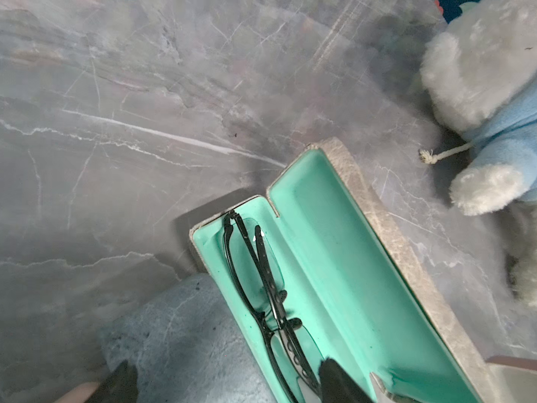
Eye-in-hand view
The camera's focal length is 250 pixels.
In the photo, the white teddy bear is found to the right of the gripper.
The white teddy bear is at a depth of 225 mm.
